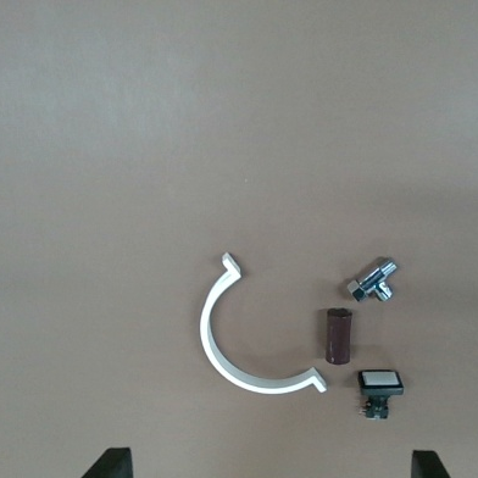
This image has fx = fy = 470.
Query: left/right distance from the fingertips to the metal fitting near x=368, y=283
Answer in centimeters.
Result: Something like 8.5 cm right.
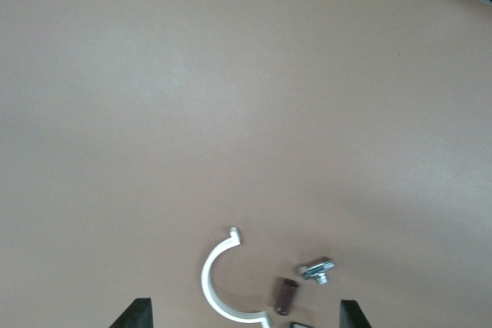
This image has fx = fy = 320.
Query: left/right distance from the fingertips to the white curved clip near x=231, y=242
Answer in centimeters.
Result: Something like 5.1 cm left.
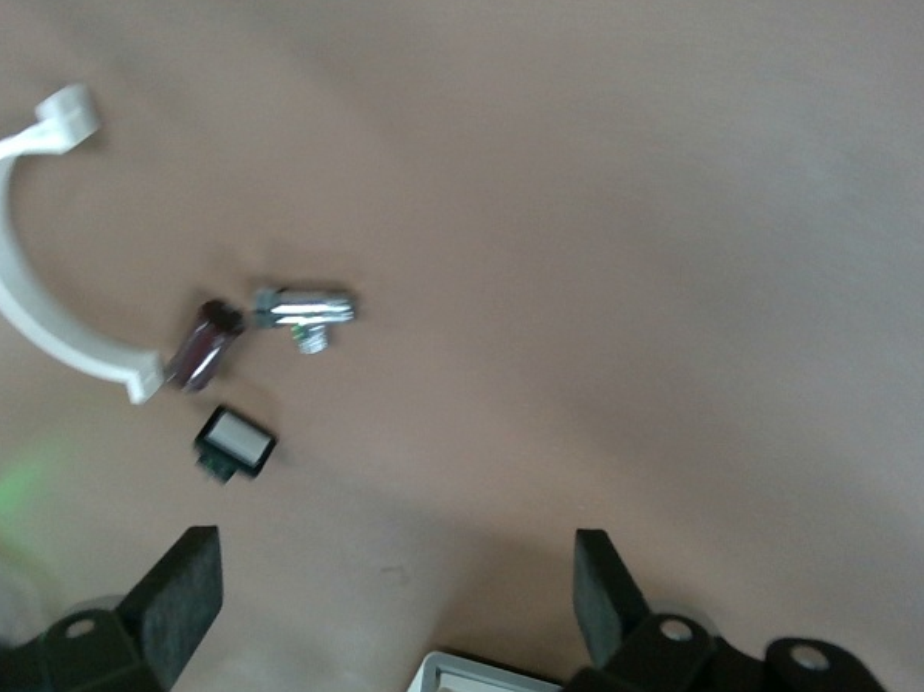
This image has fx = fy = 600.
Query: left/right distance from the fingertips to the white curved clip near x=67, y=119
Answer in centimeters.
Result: Something like 18.1 cm left.
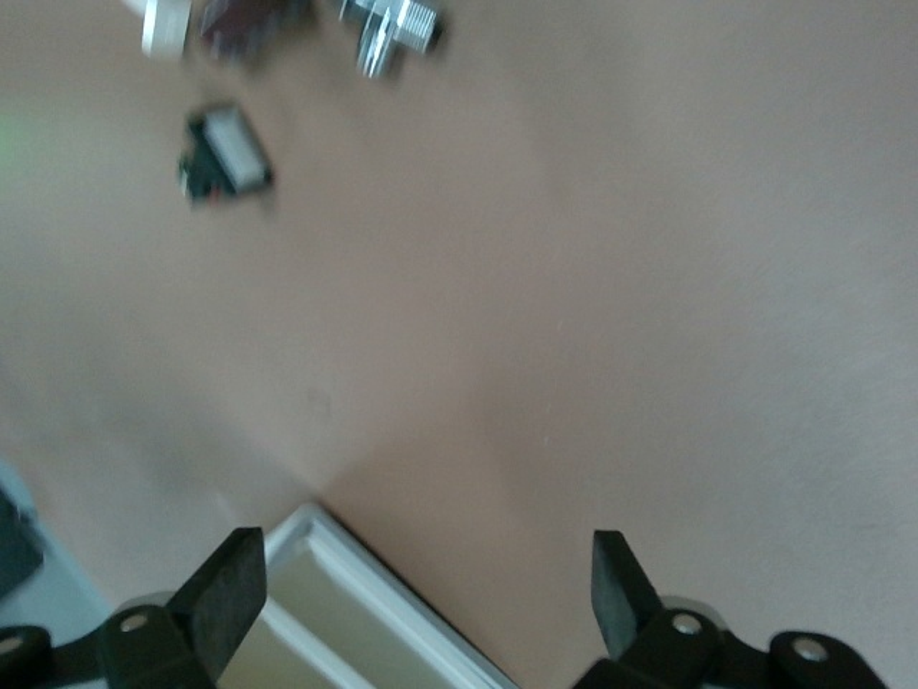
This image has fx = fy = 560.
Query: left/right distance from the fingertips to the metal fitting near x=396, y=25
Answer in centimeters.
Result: Something like 2.2 cm left.
